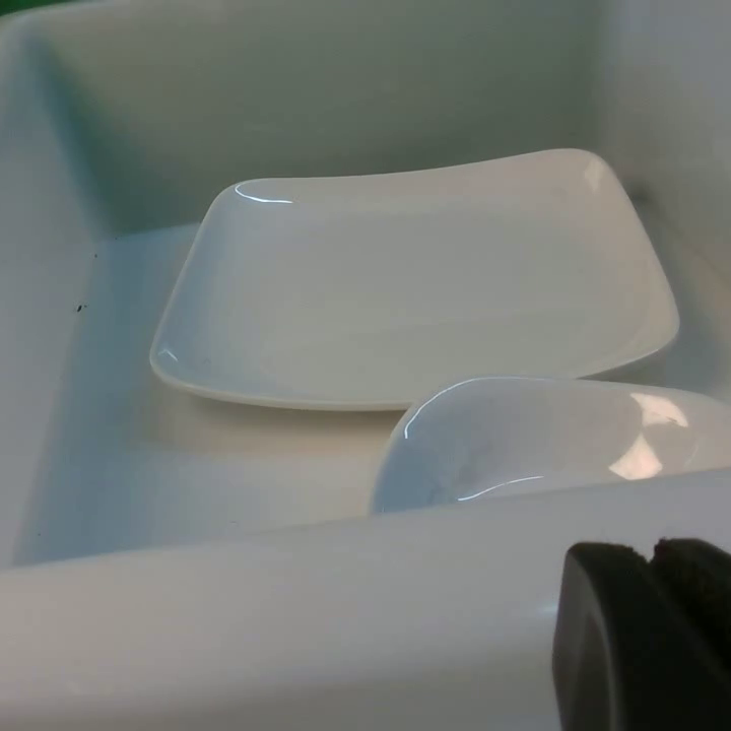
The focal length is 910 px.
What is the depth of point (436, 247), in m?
0.520
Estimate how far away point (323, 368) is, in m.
0.435
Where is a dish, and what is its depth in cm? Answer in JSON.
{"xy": [561, 433], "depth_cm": 35.5}
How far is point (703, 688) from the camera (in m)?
0.087
